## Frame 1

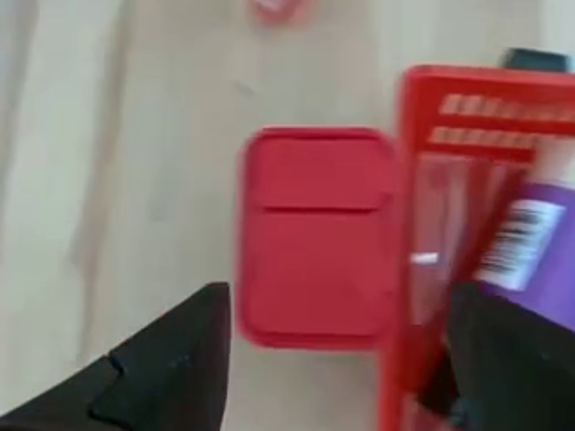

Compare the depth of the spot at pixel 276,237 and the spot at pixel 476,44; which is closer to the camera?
the spot at pixel 276,237
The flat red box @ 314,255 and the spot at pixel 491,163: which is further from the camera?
the spot at pixel 491,163
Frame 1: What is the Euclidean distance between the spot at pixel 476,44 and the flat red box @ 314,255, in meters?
0.148 m
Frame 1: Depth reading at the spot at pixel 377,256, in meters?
0.167 m
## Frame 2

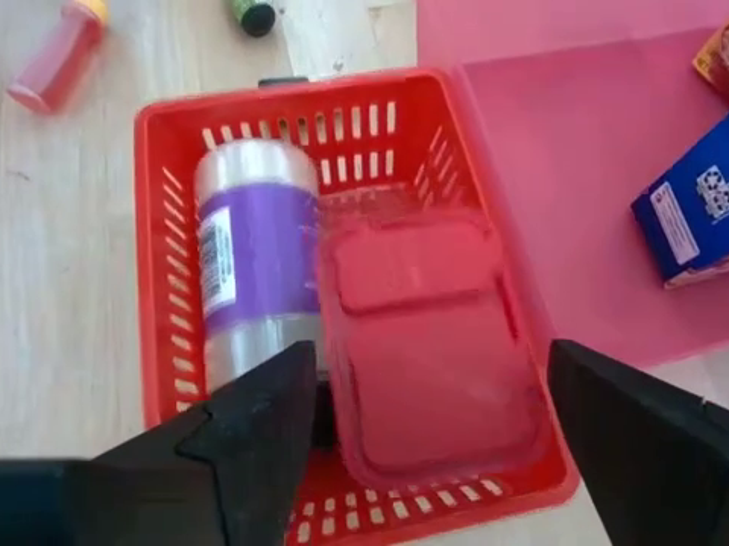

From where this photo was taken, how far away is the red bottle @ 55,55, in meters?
0.239 m
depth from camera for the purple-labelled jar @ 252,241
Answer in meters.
0.164 m
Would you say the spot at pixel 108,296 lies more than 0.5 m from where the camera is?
no
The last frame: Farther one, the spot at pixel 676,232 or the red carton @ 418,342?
the spot at pixel 676,232
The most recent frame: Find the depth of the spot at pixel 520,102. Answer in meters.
0.250 m
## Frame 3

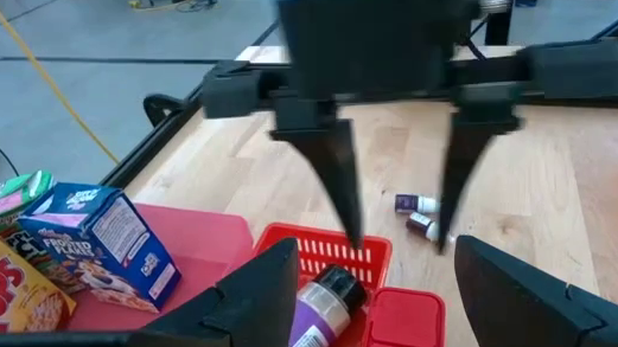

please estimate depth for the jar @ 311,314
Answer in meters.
0.284 m
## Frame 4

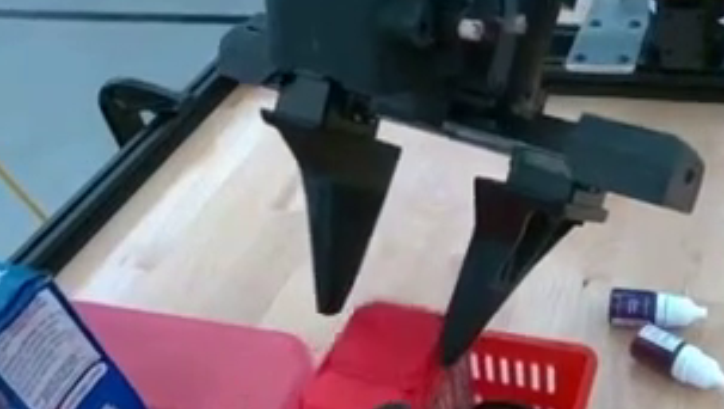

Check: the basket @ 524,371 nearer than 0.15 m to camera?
no
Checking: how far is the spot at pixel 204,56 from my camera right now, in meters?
2.753 m
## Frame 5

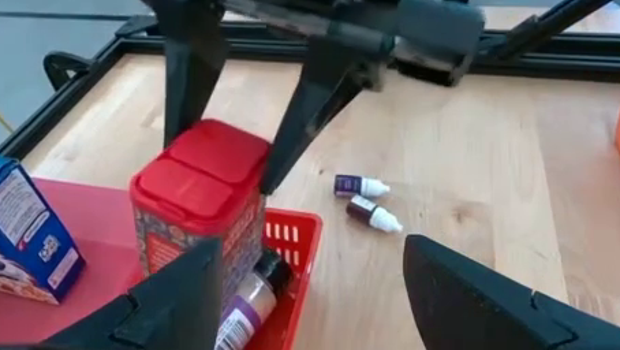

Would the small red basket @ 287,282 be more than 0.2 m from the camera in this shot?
yes
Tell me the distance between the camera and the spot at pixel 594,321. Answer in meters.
0.068 m
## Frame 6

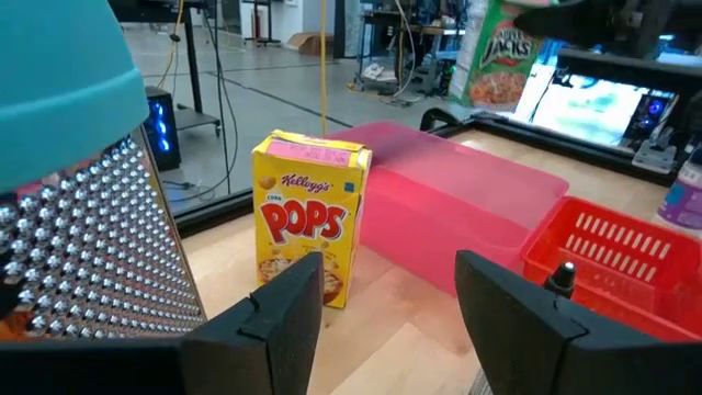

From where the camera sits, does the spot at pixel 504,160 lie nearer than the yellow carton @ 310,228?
no
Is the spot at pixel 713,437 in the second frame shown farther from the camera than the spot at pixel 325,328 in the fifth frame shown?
no
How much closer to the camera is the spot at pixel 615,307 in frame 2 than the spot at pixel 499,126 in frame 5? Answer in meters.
0.260 m
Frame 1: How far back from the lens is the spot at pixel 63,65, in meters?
0.272 m
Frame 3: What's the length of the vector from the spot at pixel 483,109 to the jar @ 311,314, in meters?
0.196 m
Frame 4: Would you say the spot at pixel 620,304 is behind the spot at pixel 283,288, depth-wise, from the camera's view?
no
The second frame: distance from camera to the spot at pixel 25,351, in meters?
0.198 m
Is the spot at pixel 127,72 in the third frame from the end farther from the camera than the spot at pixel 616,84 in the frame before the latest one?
yes
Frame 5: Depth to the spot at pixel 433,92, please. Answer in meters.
0.516 m
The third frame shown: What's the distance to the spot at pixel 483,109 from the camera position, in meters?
0.159 m
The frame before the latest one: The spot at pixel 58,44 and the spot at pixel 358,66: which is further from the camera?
the spot at pixel 58,44
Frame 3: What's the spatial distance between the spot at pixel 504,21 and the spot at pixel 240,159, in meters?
1.166 m
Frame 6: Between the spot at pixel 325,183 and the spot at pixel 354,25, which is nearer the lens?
the spot at pixel 325,183
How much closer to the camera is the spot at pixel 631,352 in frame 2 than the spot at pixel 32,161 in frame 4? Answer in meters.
2.236 m
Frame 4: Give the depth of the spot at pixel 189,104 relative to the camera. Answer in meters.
0.634 m
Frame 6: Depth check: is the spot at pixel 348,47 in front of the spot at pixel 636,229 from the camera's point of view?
no
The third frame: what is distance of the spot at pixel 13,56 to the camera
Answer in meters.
3.657 m
